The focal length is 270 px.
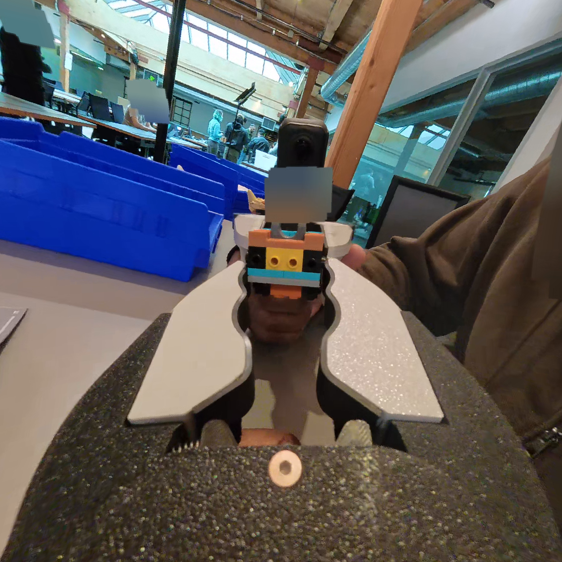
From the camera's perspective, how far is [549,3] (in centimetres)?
202.5

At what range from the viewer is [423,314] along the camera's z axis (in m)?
0.40

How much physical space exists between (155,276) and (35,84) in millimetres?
4430

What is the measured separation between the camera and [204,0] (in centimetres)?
479.4

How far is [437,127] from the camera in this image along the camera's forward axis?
414.7cm

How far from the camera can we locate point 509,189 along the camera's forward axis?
0.34m

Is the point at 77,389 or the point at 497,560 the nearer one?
the point at 497,560

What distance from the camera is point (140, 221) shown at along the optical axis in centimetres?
29.7

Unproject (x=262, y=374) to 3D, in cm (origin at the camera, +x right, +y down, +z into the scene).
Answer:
(-1.5, 8.3, 23.9)

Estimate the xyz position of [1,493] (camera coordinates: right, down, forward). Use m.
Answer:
(-0.123, 0.095, 0.123)

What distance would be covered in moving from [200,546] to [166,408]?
3.0 centimetres

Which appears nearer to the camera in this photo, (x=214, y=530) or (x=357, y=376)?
(x=214, y=530)

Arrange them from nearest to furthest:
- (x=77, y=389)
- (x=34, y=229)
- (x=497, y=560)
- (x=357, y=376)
1. (x=497, y=560)
2. (x=357, y=376)
3. (x=77, y=389)
4. (x=34, y=229)

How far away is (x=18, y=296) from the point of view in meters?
0.23

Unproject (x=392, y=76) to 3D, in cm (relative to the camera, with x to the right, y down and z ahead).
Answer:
(63.6, -115.6, 154.1)

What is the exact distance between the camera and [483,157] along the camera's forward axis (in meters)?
3.56

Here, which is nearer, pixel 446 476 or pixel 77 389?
pixel 446 476

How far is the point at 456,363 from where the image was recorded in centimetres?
7.3

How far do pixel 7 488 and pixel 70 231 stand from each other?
249mm

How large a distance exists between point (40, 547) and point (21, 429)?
14.7 cm

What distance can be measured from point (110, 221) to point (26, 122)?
0.861 feet

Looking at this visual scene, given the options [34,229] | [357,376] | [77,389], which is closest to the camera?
[357,376]

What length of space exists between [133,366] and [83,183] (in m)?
0.28
